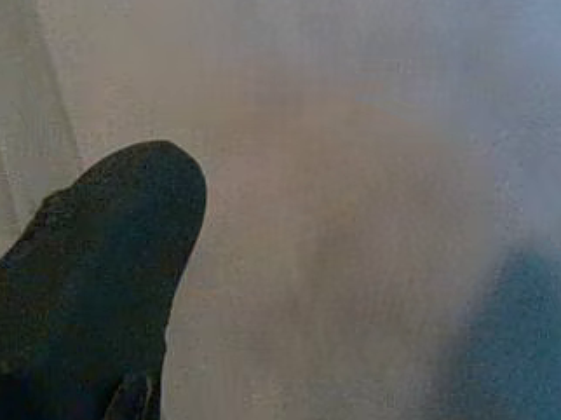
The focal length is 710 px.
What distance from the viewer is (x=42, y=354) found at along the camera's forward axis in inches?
2.59

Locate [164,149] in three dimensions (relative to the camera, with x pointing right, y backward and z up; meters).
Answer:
(-0.017, -0.107, 0.009)

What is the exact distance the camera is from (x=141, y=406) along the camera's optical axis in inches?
3.33

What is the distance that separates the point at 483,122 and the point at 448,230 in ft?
0.095

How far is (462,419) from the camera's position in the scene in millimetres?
119

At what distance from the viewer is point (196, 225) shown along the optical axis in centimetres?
10.6

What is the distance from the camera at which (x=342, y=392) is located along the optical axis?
12.7 cm

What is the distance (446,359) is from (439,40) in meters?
0.084

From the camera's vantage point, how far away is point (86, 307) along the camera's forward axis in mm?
71

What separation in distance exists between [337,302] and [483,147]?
0.045 meters

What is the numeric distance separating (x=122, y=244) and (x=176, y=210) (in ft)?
0.059

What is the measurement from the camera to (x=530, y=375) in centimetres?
11.8

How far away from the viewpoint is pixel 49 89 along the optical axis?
0.212 meters

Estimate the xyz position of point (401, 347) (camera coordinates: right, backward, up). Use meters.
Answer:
(0.021, -0.126, -0.024)

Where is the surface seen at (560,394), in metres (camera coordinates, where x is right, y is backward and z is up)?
(0.046, -0.116, -0.030)

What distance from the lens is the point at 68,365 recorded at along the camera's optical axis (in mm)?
69

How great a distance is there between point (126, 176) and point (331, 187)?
6.3 centimetres
